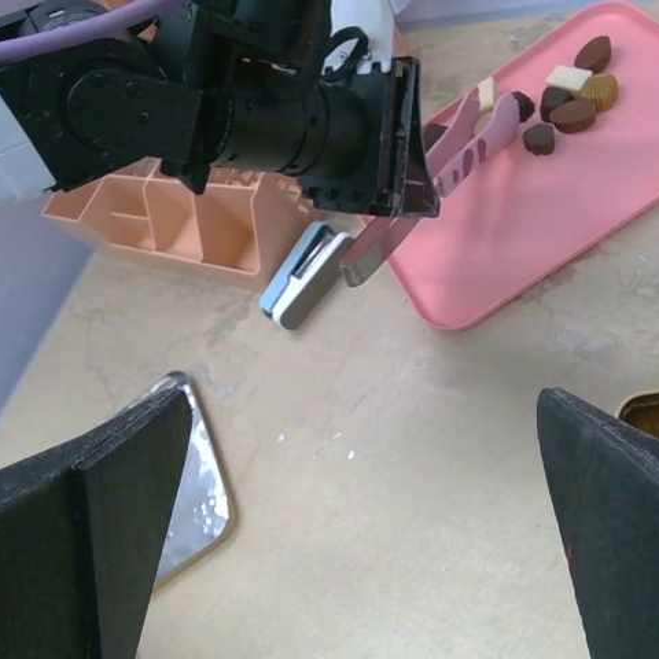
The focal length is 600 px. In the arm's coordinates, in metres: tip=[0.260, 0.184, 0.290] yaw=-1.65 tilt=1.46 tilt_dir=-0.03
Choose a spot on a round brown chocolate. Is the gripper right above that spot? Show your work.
Round brown chocolate: pixel (573, 117)
Spot straight below the gripper: (571, 576)
Gap right in the image ≈ 0.070 m
Gap up in the image ≈ 0.349 m
Image right, in the arm's axes = (cos(yaw), sin(yaw)) = (cos(-1.65), sin(-1.65)) = (-0.079, -0.997)
Image up, in the arm's axes = (-sin(yaw), cos(yaw)) = (0.997, -0.079)
Move = gap right × image right + gap up × image up = 0.070 × (-0.079, -0.997) + 0.349 × (0.997, -0.079) = (0.342, -0.097) m
Goal = tip + move = (0.260, 0.184) + (0.342, -0.097) = (0.602, 0.087) m
Length of the move = √(0.342² + (-0.097)²) = 0.355 m
Lined up (within 0.02 m)? 0.355 ≥ 0.02, so no
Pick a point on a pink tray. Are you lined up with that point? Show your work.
Pink tray: pixel (537, 206)
Spot straight below the gripper: (571, 576)
Gap right in the image ≈ 0.026 m (measured in the arm's xy plane; from this camera angle, the point appears left of the landing spot)
Gap up in the image ≈ 0.281 m
Image right, in the arm's axes = (cos(yaw), sin(yaw)) = (cos(-1.65), sin(-1.65)) = (-0.079, -0.997)
Image up, in the arm's axes = (-sin(yaw), cos(yaw)) = (0.997, -0.079)
Move = gap right × image right + gap up × image up = 0.026 × (-0.079, -0.997) + 0.281 × (0.997, -0.079) = (0.278, -0.048) m
Goal = tip + move = (0.260, 0.184) + (0.278, -0.048) = (0.538, 0.136) m
Length of the move = √(0.278² + (-0.048)²) = 0.282 m
Lined up (within 0.02 m)? 0.282 ≥ 0.02, so no
